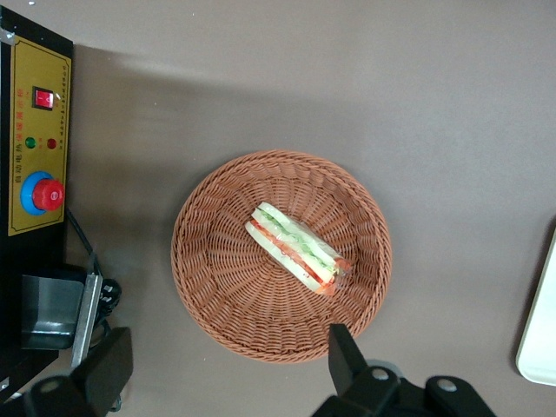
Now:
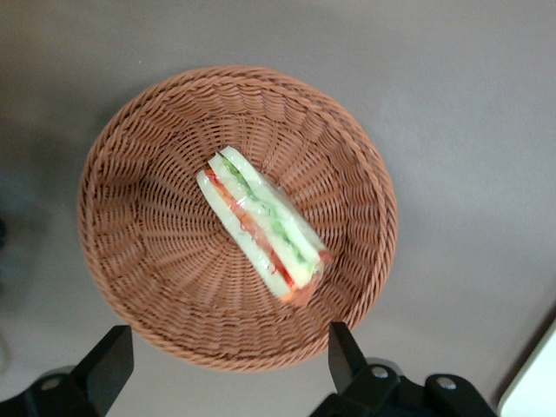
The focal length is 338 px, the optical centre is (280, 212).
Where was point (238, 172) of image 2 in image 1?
[273, 218]
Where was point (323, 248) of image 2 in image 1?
[339, 256]
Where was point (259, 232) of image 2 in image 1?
[294, 253]
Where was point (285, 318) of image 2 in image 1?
[326, 317]
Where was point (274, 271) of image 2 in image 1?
[309, 276]
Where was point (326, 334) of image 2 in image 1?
[356, 321]
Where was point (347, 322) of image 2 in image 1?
[370, 309]
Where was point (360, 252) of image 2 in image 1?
[368, 257]
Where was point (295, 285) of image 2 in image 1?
[324, 282]
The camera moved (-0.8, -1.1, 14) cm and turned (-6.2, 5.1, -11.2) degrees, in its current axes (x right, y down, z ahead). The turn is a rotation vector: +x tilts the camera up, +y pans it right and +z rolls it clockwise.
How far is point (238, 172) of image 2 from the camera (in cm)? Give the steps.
In image 1: (273, 218)
Lens distortion: small
Corrected for the turn = (273, 218) rotated by (6.2, -5.1, 11.2) degrees = (245, 177)
Parallax in x = 245 − 238 = 7 px, too small to triangulate
Estimated depth ≈ 29.0 cm
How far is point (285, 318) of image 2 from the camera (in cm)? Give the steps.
In image 1: (326, 317)
Lens distortion: small
Corrected for the turn = (326, 317) rotated by (6.2, -5.1, 11.2) degrees = (278, 282)
Parallax in y = 282 − 318 = -36 px
Pixels from centre = 282 − 212 = 70 px
Depth = (focal length × move down − pixels from centre × move ahead) / parallax = (338 × (-1.1) − 70 × 14) / (-36) = (-371.8 − 980) / (-36) = -1351.8 / (-36) = 37.5 cm
